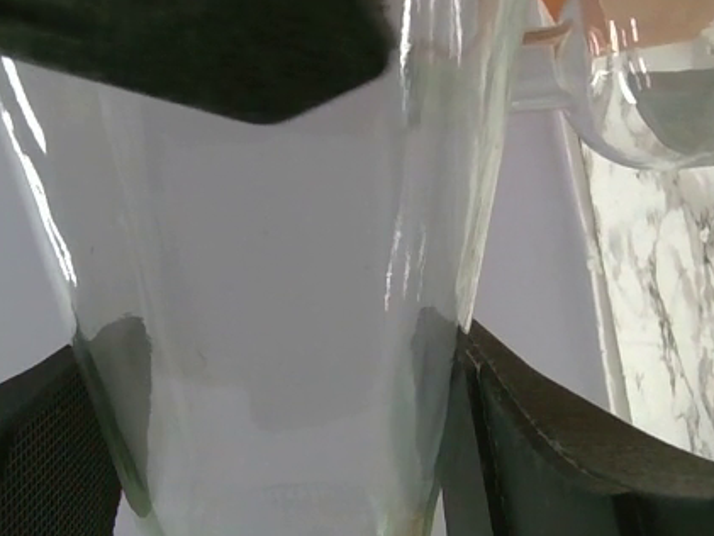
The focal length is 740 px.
Input: What distance is the point at column 604, row 448 from the camera at?
Output: 8.2 centimeters.
Input: What's the depth of the point at column 139, row 435 in this frame?
Output: 11.1 centimeters.
Input: What depth does the camera see the point at column 214, row 531 at?
Output: 12.1 centimeters.
Input: the depth at the point at column 608, row 321?
Output: 64.4 centimeters.
